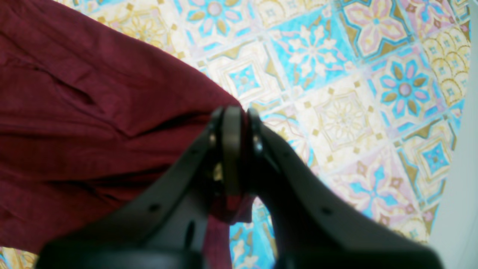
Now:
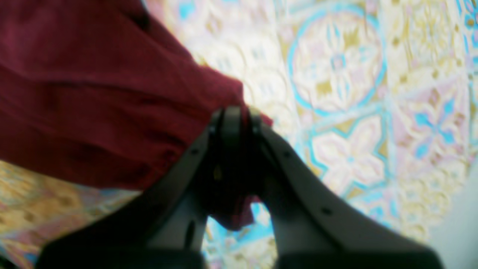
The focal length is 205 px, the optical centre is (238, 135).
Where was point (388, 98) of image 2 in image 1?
[324, 176]
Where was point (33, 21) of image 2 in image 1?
[66, 163]
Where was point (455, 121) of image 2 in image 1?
[389, 188]
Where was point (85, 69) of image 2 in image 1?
[96, 187]
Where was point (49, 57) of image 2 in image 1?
[74, 183]
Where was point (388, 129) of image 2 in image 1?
hidden
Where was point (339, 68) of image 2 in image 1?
hidden
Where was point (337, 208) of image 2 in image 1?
on the gripper
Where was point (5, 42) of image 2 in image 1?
[47, 177]
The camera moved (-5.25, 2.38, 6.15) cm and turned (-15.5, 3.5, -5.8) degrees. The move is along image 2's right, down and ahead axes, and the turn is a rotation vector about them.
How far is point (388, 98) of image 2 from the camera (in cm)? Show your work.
Same point in image 1: (324, 176)
Lens distortion: small
Corrected for the turn = (324, 176) rotated by (15.5, -3.5, 5.8) degrees = (306, 127)
Shift in x = 306 - 388 = -82 px
Pixels from centre = 306 - 238 = 68 px
Depth = (focal length * move right - pixels from centre * move ahead) / shift = (205 * (-5.25) - 68 * 6.15) / (-82) = (-1076.25 - 418.2) / (-82) = -1494.45 / (-82) = 18.2 cm
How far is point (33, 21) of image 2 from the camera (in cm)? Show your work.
Same point in image 1: (66, 163)
Lens distortion: small
Corrected for the turn = (66, 163) rotated by (15.5, -3.5, 5.8) degrees = (42, 88)
Shift in y = 88 - 21 = 67 px
Pixels from centre = 88 - 135 = -47 px
Depth = (focal length * move down - pixels from centre * move ahead) / shift = (205 * 2.38 - (-47) * 6.15) / 67 = (487.9 - (-289.05)) / 67 = 776.95 / 67 = 11.6 cm
